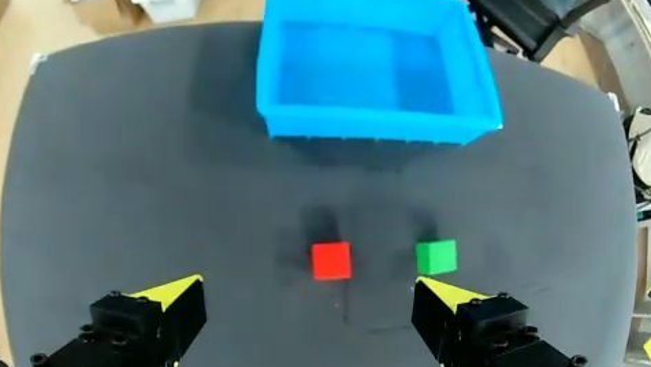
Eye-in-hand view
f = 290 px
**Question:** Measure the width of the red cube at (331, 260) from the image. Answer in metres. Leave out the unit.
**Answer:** 0.032

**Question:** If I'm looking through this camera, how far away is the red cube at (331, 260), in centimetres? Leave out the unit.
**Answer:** 23.4

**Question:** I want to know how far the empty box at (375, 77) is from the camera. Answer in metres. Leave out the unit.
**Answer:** 0.306

